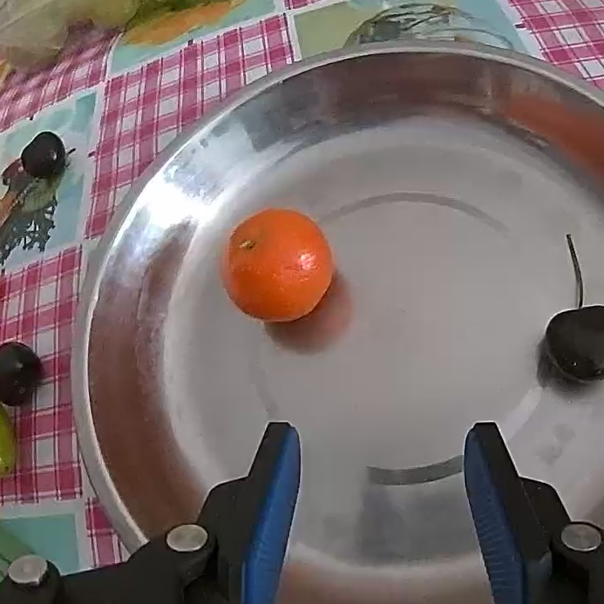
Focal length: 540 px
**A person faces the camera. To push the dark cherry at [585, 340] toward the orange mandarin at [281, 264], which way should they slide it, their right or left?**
right

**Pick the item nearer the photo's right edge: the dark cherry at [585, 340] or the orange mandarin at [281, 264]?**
the dark cherry

